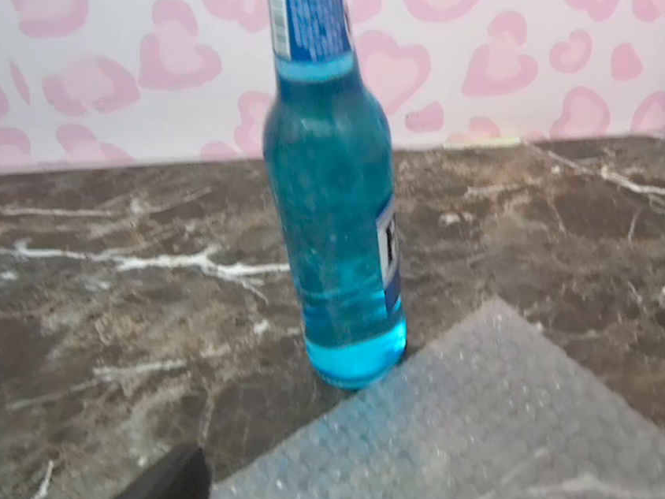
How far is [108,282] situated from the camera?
38.8cm

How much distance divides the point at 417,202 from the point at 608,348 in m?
0.174

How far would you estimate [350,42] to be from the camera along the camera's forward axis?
7.94 inches

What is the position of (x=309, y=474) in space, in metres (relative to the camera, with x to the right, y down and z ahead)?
(-0.007, 0.093, 0.266)

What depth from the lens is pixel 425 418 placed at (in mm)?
273

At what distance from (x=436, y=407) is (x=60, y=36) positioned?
0.413 meters

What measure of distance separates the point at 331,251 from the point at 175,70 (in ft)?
1.026

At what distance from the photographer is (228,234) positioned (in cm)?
40.8

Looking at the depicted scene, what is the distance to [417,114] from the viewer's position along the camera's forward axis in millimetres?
485

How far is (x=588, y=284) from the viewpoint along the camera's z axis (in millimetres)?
315

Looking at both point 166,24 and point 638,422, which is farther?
point 166,24

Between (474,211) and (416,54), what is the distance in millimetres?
154

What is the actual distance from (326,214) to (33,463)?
0.180 m

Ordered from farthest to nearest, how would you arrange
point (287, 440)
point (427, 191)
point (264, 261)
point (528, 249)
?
point (427, 191) > point (264, 261) > point (528, 249) > point (287, 440)

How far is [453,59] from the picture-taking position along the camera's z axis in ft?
1.476

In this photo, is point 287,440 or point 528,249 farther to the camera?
point 528,249

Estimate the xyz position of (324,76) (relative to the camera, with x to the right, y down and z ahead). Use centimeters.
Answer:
(-0.2, -6.1, 20.1)

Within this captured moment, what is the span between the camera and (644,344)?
279 millimetres

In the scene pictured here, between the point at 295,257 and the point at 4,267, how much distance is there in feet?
0.818

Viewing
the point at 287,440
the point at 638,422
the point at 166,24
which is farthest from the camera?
the point at 166,24

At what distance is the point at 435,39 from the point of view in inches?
17.38

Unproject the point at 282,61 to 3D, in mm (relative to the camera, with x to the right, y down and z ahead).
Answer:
(-17, -66, 201)
